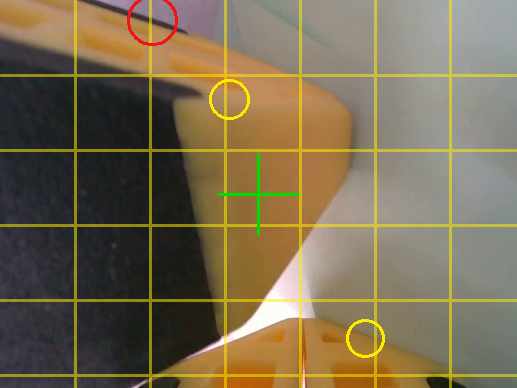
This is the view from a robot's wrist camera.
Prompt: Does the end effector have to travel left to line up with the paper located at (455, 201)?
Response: no

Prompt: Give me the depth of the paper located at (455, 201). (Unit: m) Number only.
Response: 0.064

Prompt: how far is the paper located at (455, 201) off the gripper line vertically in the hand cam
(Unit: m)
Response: up 0.044

